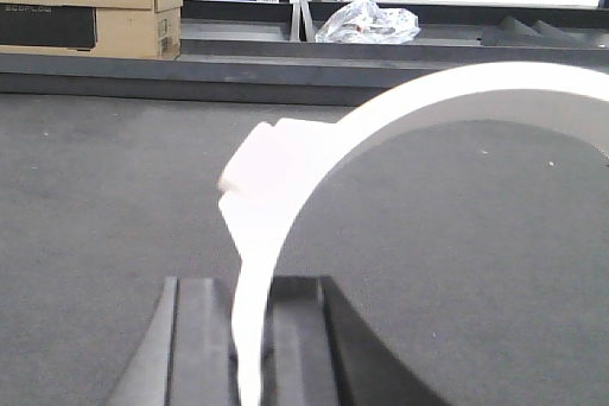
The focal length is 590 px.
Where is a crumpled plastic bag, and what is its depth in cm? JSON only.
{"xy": [366, 20], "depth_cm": 164.0}
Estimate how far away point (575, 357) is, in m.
0.53
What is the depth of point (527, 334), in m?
0.56
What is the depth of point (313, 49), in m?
1.24
